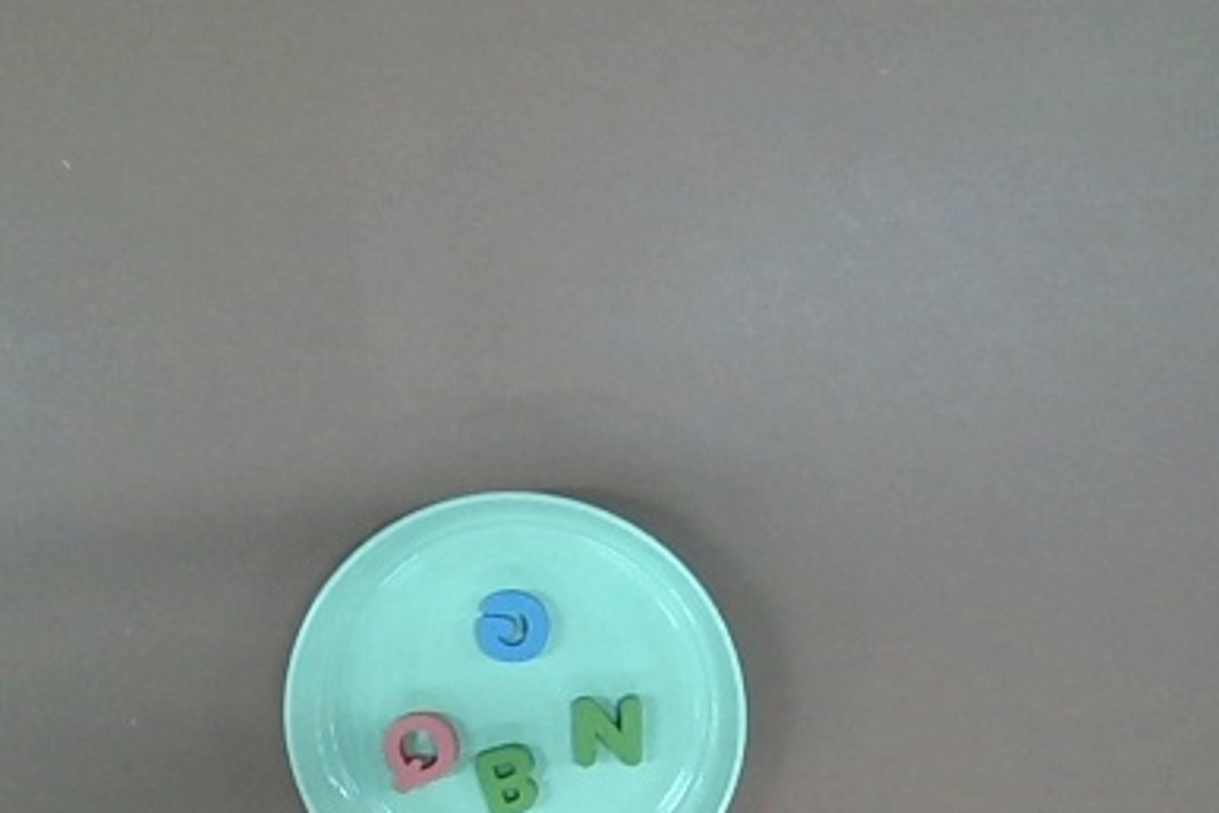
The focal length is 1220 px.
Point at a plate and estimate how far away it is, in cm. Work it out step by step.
Position in the image: (515, 710)
Edges: (285, 715), (744, 715)
Span in pixels = 744 − 285 = 459 px
Real span ≈ 19.9 cm
Depth = focal length × real span / span in pixels = 1220 × 19.9 / 459 = 52.9 cm
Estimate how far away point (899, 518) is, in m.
0.54
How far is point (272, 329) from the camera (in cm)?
52.1
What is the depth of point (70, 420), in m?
0.53
